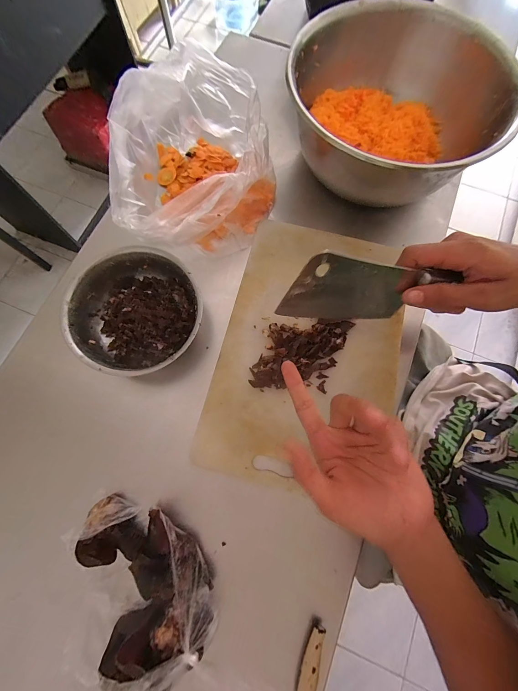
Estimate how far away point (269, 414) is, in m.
0.344
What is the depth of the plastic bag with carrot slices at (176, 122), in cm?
37.8
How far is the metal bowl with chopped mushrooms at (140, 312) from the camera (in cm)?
34.4
